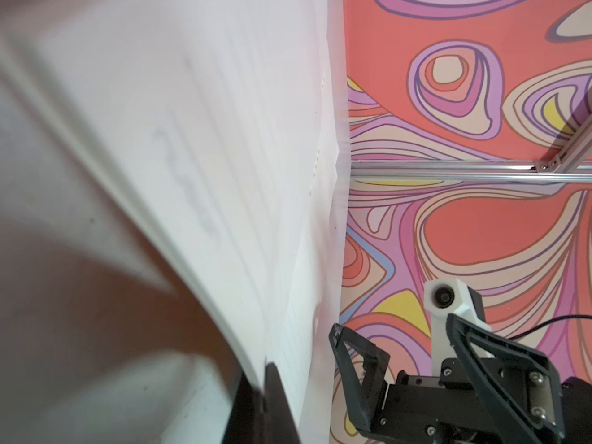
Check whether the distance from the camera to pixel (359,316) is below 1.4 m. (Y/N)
Y
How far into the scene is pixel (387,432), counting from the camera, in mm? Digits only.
261
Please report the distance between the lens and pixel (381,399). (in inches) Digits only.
11.2
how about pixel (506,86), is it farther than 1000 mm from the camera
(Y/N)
N
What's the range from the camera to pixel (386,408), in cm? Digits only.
28.0
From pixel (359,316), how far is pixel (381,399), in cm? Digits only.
41.5
